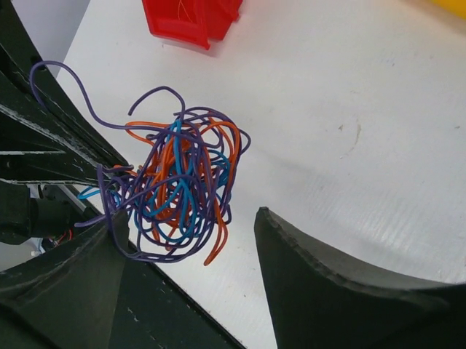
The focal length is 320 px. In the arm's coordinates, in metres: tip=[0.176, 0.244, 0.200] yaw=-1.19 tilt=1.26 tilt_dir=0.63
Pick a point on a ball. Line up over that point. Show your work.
Ball: at (180, 185)
Going straight down, the gripper lands at: (194, 211)
Error right in the image ≈ -0.002 m
Error up in the image ≈ 0.012 m
Image right, in the arm's axes = (cos(yaw), sin(yaw)) = (cos(-1.19), sin(-1.19)) = (0.372, -0.928)
Image up, in the arm's axes = (-sin(yaw), cos(yaw)) = (0.928, 0.372)
Move = error right × image right + error up × image up = -0.002 × (0.372, -0.928) + 0.012 × (0.928, 0.372) = (0.010, 0.006) m
Goal = tip + move = (0.176, 0.244) + (0.010, 0.006) = (0.186, 0.250) m
Length of the move = √(0.010² + 0.006²) = 0.012 m
Already lined up (within 0.02 m)? 0.012 < 0.02, so yes
